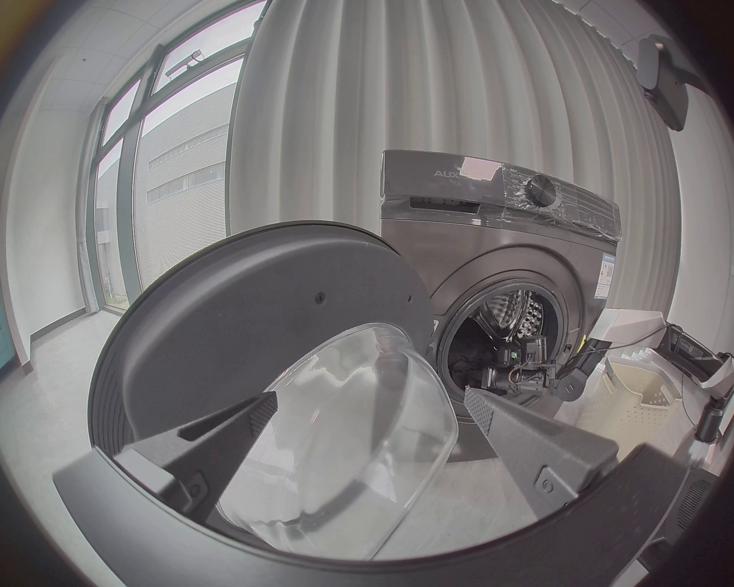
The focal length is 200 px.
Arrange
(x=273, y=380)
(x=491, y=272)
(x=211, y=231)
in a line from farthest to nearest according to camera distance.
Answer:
(x=211, y=231), (x=491, y=272), (x=273, y=380)

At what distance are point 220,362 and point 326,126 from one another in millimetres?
842

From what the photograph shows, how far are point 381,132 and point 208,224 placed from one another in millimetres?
1110

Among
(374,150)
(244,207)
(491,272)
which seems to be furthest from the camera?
(244,207)

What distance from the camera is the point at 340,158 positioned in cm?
63.9

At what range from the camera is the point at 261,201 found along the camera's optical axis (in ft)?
2.41

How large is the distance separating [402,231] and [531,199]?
24.8 cm

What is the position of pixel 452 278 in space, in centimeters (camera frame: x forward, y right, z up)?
(34.3, 15.7, 2.8)

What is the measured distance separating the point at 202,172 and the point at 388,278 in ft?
4.80

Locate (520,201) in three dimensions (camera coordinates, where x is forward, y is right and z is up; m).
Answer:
(0.273, 0.268, 0.160)

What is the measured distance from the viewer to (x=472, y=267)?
33.2 cm

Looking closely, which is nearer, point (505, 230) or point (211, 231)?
point (505, 230)

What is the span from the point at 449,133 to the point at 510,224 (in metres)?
0.60

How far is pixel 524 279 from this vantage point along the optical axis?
0.32m

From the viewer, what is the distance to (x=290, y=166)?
658mm

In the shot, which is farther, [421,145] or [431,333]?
[421,145]

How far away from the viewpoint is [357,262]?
150 millimetres

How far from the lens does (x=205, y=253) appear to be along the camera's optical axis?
0.288ft

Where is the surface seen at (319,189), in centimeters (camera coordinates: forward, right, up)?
(70.2, -17.7, 39.7)

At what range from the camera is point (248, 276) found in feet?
0.30

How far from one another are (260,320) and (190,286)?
0.131 feet

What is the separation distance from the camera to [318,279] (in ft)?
0.41

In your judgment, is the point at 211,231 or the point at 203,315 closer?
the point at 203,315
